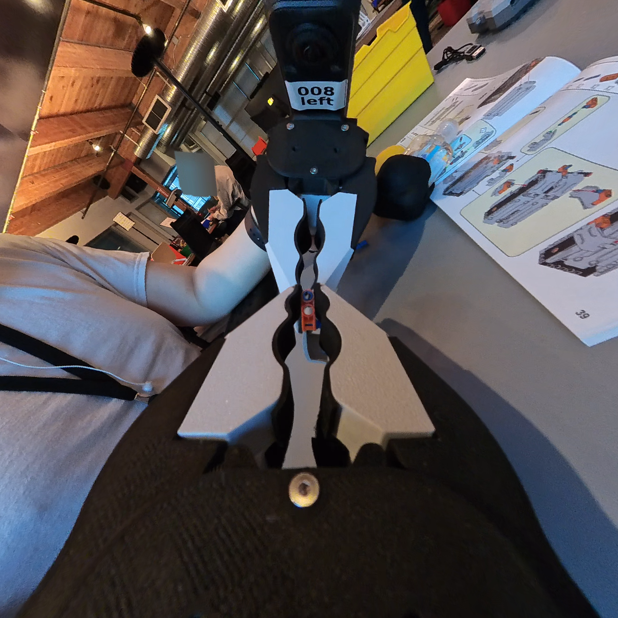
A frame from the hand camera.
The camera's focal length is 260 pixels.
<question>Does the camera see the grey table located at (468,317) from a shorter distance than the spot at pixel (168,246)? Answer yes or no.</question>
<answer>yes</answer>
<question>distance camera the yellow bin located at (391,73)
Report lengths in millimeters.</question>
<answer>approximately 398 millimeters</answer>
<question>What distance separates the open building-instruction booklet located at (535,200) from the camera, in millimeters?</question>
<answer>approximately 156 millimeters</answer>
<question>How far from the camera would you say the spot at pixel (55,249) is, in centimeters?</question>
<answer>approximately 35.7 centimeters</answer>
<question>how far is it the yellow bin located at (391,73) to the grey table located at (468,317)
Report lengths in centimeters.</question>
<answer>approximately 44.6 centimeters</answer>
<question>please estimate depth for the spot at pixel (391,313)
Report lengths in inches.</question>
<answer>approximately 7.5 inches</answer>
